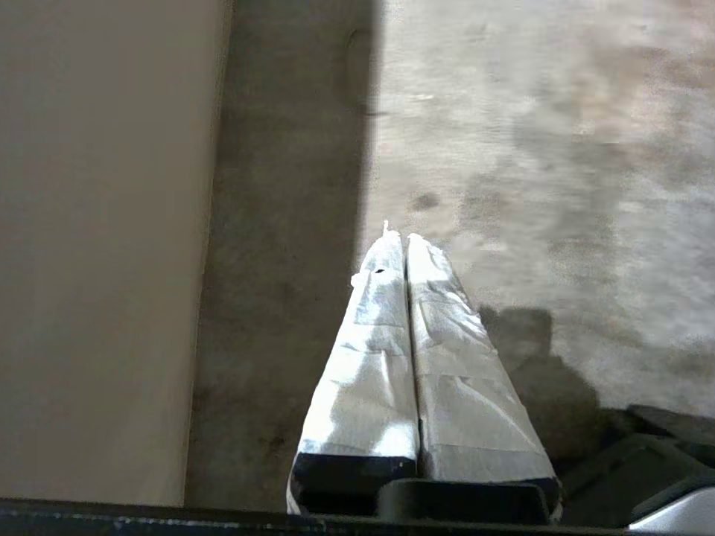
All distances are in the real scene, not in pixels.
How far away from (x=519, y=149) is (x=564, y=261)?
0.134 m

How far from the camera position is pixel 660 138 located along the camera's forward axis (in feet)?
1.719

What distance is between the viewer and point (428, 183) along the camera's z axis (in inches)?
21.04

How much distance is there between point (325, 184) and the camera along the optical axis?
53.7 cm

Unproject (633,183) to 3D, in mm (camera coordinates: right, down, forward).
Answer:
(303, -93, 528)

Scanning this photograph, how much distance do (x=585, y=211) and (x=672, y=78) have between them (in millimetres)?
168

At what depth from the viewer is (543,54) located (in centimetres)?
52.1

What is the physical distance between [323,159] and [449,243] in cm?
16.8

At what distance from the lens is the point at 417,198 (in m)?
0.536

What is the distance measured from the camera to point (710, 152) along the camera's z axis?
0.524 m

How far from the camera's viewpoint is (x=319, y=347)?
0.550m

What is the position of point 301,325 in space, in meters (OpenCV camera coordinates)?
(-0.064, 0.066, 0.549)

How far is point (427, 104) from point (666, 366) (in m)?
0.401

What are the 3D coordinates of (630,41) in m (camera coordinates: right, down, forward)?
(0.294, -0.244, 0.518)

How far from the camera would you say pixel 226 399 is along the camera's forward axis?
1.825 ft

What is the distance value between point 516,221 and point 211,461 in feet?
1.467

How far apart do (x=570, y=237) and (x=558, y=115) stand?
134mm

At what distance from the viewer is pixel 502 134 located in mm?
528
